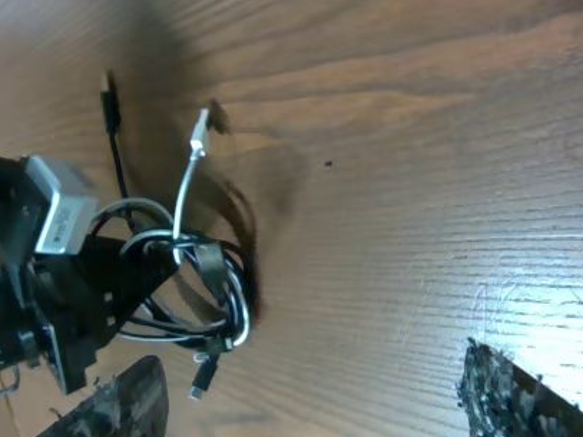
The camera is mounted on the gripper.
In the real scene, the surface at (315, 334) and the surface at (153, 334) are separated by 134 mm, point to point.
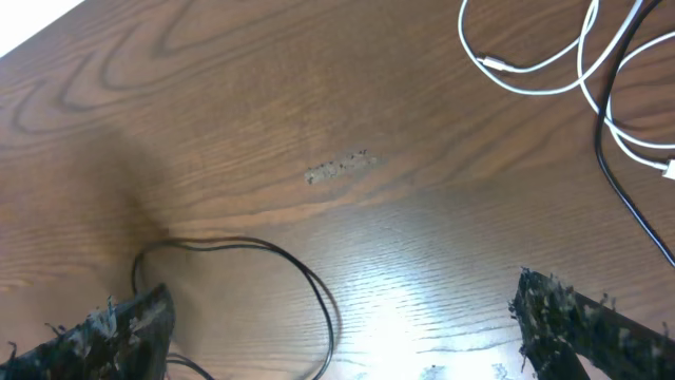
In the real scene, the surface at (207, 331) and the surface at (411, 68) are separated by 411 mm, point to point.
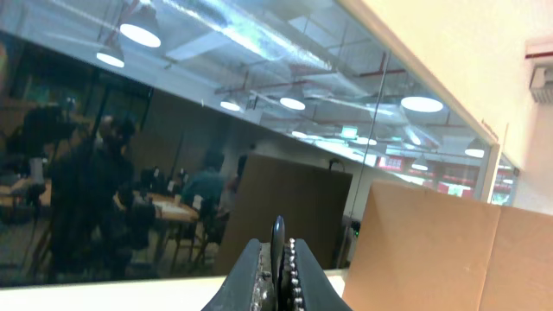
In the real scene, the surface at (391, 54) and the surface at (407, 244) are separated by 732 mm, point to point.
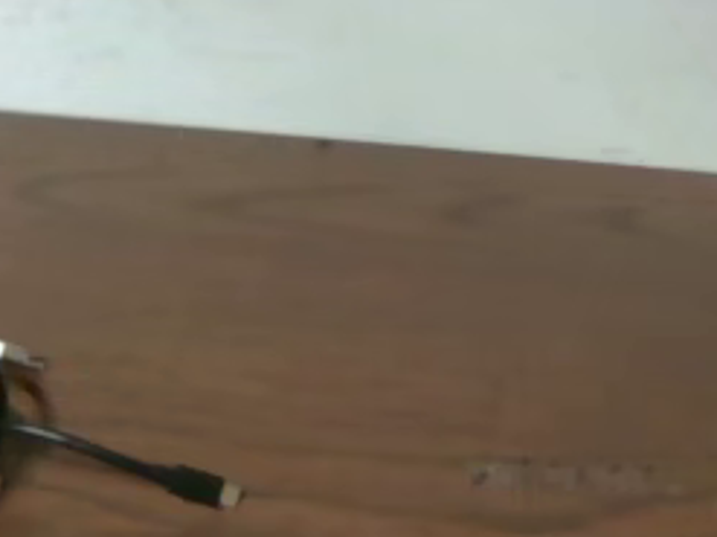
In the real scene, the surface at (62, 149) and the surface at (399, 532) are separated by 369 mm, point to point.
